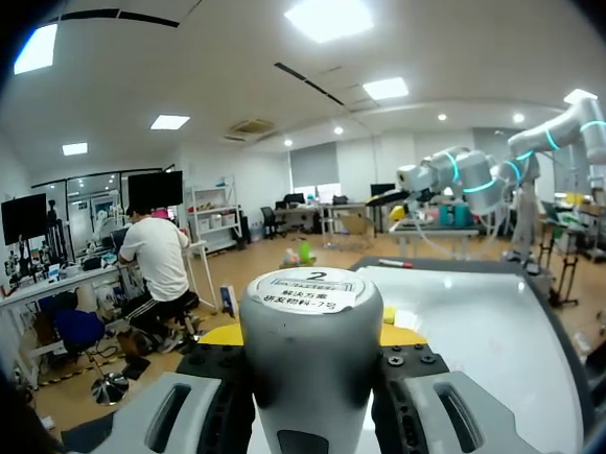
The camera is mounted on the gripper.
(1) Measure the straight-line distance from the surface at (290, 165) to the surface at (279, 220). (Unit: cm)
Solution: Roughly 160 centimetres
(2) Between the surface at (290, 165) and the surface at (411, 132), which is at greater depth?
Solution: The surface at (290, 165)
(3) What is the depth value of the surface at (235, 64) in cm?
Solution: Roughly 192 centimetres
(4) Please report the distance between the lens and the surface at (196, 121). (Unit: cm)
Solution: Roughly 329 centimetres
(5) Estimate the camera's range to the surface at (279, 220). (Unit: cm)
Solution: Roughly 606 centimetres
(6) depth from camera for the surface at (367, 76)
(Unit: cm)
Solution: Roughly 242 centimetres
